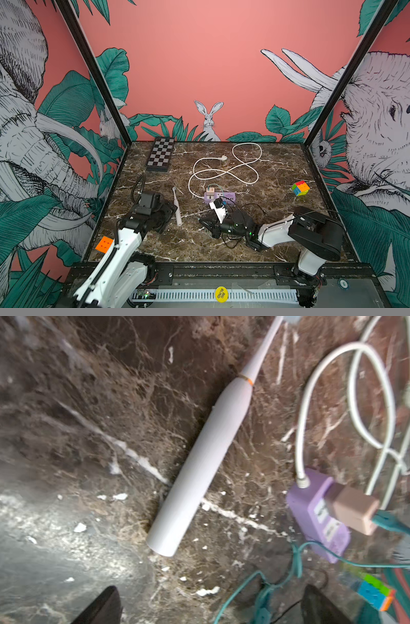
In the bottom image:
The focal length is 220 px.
I'd like to know which is nearer the camera: pixel (363,382) or pixel (346,580). Answer: pixel (363,382)
For this image, determine the depth of pixel (59,564). Report lengths in metres. Just the number. Answer: 0.147
Guess how far pixel (206,604) is from the lens. Report lengths in metres. Just the number. Answer: 0.241
Tell me which of pixel (300,542) and pixel (84,405) sits nearer to the lens. Answer: pixel (84,405)
What is the true 3D distance from pixel (363,382) to pixel (59,564) in metres? Just the number. Answer: 0.378
Is pixel (406,580) at less than 0.29 m from the camera? Yes or no? Answer: No
